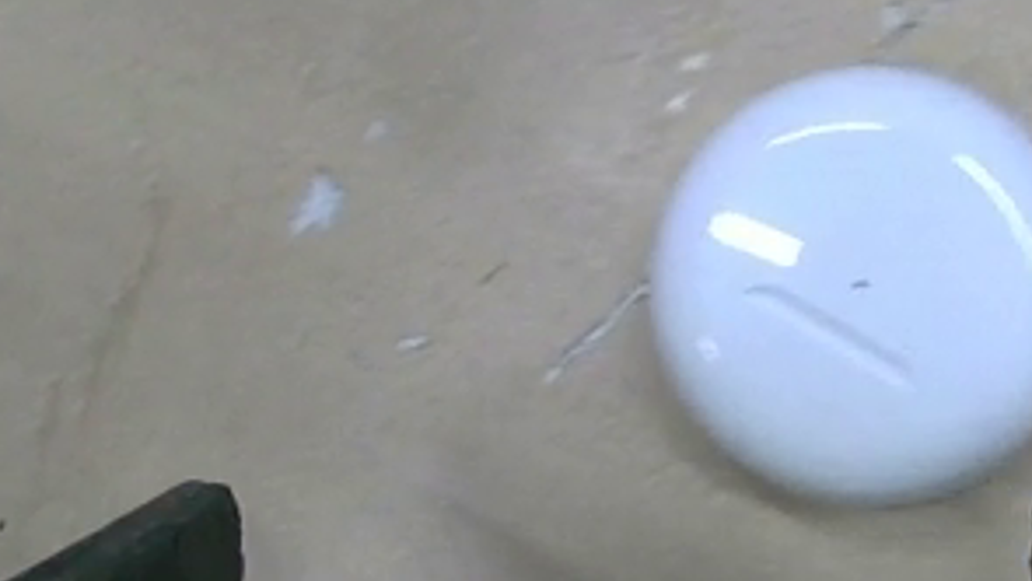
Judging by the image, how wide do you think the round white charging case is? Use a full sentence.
From the image, the width of the round white charging case is estimated at 49 mm.

